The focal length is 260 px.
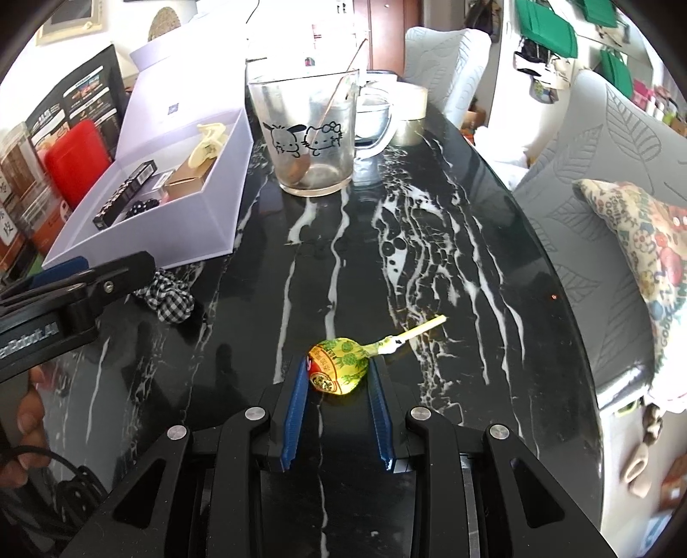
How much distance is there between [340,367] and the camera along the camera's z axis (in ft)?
0.36

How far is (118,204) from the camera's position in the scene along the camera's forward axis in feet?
0.71

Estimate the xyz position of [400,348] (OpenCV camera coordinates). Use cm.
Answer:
(3.5, 3.1, 14.1)

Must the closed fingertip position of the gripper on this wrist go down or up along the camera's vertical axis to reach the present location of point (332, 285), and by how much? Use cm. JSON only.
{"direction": "up", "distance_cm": 4.1}

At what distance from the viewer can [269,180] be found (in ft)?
0.81

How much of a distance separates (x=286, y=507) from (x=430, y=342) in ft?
0.39

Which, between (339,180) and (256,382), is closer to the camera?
(256,382)

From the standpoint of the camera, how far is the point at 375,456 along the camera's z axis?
0.11 m

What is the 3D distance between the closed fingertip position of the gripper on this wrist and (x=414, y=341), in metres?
0.04

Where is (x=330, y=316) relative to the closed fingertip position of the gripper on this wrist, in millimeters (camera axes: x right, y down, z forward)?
(-5, -22, 27)

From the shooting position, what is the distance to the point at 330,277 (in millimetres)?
173

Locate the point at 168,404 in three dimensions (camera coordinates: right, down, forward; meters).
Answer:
(-0.103, 0.068, 0.127)

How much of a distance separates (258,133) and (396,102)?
24.5 cm

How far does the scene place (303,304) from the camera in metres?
0.16

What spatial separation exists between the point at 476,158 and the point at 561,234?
6.80 inches

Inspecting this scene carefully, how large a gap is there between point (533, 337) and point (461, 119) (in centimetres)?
51.7

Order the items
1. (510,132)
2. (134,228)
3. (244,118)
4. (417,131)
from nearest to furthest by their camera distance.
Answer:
(134,228) < (244,118) < (417,131) < (510,132)

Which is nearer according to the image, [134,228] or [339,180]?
[134,228]

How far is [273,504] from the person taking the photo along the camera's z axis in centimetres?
9.7

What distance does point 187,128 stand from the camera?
26.8 centimetres

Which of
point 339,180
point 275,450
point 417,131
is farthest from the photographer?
point 417,131

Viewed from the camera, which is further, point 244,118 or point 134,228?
point 244,118

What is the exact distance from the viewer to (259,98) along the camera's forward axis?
0.15 m

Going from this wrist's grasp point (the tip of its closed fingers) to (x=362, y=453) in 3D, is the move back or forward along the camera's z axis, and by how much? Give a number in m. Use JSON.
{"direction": "back", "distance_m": 0.018}

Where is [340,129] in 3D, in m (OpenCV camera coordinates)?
(0.002, -0.122, 0.171)

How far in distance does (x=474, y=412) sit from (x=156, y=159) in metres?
0.46

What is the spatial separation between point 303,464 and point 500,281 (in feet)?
0.55
